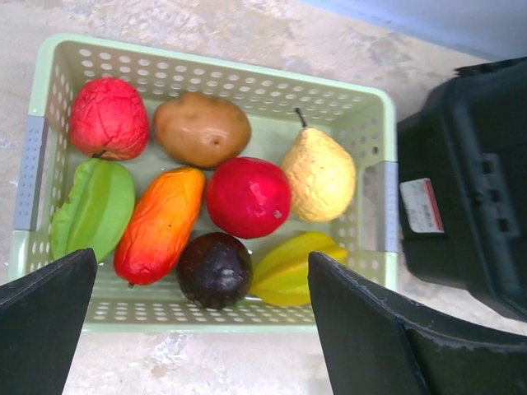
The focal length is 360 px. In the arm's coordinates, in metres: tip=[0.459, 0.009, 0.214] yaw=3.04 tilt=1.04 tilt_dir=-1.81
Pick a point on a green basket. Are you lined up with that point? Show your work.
Green basket: at (210, 70)
Where the gripper would land if it went straight down: (165, 260)
Gap right in the picture ≈ 0.029 m
Gap up in the picture ≈ 0.154 m
Picture right, in the arm's axes = (cos(yaw), sin(yaw)) = (cos(3.04), sin(3.04)) = (-0.995, 0.101)
Picture up, in the arm's axes = (-sin(yaw), cos(yaw)) = (-0.101, -0.995)
Move = gap right * picture right + gap up * picture up = 0.029 * (-0.995, 0.101) + 0.154 * (-0.101, -0.995) = (-0.044, -0.150) m
Goal = tip + move = (0.459, 0.009) + (-0.044, -0.150) = (0.415, -0.141) m
Length of the move = sqrt((-0.044)^2 + (-0.150)^2) = 0.156 m
Lined up (within 0.02 m)? 0.156 >= 0.02, so no
